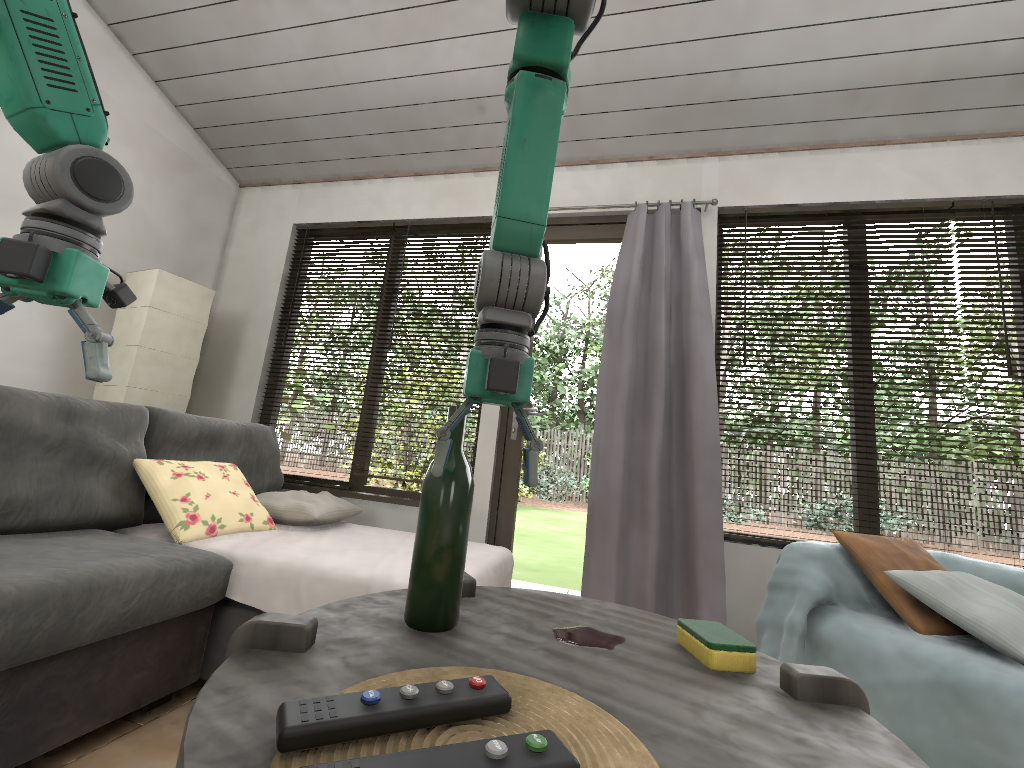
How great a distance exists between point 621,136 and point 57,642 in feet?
9.239

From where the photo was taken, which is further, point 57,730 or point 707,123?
point 707,123

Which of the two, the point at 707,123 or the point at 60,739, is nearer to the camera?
the point at 60,739

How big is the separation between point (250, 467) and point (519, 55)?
216.7 centimetres

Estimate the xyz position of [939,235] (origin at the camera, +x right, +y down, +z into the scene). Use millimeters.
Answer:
(1987, -690, 2069)

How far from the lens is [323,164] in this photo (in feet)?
9.382

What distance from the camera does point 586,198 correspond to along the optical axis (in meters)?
2.496

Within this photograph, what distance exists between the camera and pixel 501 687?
1.344 feet

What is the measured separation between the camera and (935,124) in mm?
2074

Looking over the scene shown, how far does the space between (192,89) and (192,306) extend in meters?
1.266

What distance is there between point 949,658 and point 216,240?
3929mm

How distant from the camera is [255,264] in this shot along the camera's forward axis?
116.68 inches

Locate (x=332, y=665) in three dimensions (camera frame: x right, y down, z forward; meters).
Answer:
(-0.187, 0.293, 0.463)

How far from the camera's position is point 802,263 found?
2187 mm

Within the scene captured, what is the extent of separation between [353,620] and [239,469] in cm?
161.5

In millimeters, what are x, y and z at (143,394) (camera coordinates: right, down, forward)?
(-1858, 53, 2244)

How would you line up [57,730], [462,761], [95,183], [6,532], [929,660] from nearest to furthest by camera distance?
[462,761]
[95,183]
[57,730]
[929,660]
[6,532]

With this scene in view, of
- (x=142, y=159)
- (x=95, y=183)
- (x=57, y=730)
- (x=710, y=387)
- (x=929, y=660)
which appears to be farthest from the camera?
(x=142, y=159)

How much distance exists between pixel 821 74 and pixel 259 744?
2.799 metres

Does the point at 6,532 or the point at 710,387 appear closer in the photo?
the point at 6,532

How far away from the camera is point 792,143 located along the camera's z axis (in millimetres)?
2257

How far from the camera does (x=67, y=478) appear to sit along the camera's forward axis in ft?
4.493

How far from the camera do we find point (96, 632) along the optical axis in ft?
3.287
